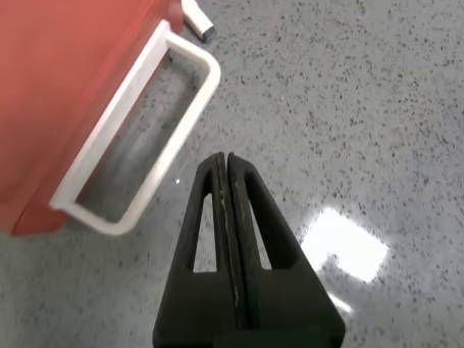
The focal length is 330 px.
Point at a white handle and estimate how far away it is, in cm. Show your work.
Location: (164, 40)
Edges: (86, 223), (192, 44)
Apparent size = √((192 − 86)² + (223 − 44)²) = 208 px
Real size ≈ 14.7 cm
Distance = focal length × real size ÷ apparent size = 330 × 14.7 ÷ 208 = 23.3 cm
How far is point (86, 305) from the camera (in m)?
0.263
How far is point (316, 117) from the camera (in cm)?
27.7
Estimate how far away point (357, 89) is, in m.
0.279
